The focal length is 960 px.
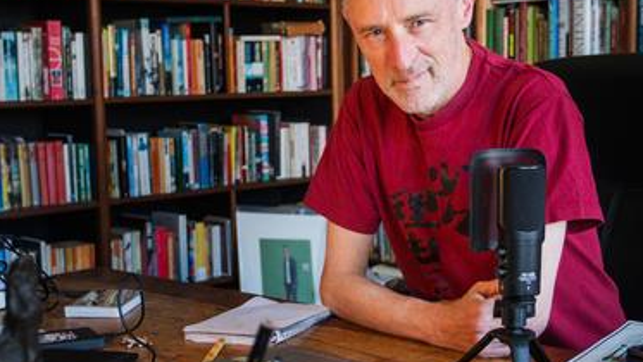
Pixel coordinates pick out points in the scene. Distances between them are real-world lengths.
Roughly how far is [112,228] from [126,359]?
2.31m

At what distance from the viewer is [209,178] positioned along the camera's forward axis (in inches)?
142

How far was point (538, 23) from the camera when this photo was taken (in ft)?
11.1

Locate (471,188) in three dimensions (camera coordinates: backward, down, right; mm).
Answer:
(-1134, 9, 177)

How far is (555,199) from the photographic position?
147cm

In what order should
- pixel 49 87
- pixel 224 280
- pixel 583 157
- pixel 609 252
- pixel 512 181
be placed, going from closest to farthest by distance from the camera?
1. pixel 512 181
2. pixel 583 157
3. pixel 609 252
4. pixel 49 87
5. pixel 224 280

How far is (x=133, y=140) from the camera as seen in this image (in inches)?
132

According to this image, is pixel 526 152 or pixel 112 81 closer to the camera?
pixel 526 152

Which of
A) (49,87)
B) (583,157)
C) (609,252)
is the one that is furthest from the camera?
(49,87)

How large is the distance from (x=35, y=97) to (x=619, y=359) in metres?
2.45

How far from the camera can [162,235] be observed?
349cm

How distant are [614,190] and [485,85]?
0.37 metres

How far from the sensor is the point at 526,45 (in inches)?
135

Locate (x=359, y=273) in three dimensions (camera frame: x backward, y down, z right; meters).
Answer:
(-1.73, 0.17, 0.07)

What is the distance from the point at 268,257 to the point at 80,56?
92 centimetres

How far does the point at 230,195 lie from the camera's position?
3.70 metres

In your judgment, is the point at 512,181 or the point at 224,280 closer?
the point at 512,181

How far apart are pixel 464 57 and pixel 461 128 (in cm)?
13

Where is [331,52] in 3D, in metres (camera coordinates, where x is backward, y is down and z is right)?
(-3.95, -0.53, 0.04)

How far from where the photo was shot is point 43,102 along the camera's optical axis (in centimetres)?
309

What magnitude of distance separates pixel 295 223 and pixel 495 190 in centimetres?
209

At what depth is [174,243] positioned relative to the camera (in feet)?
11.6
